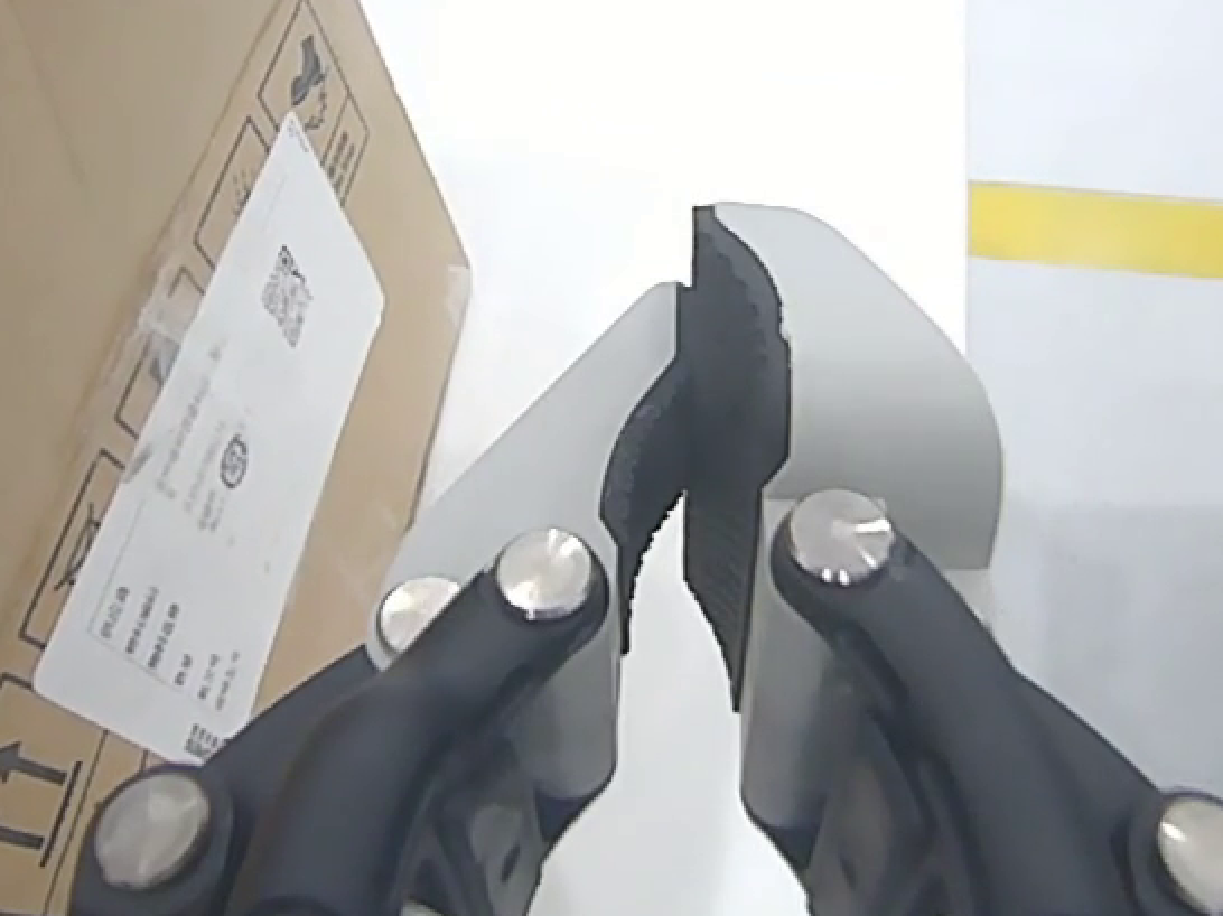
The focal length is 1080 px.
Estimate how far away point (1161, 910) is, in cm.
6.6
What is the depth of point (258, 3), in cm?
21.8
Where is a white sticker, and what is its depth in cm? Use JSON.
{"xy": [180, 590], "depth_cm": 21.6}
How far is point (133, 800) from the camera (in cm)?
7.2
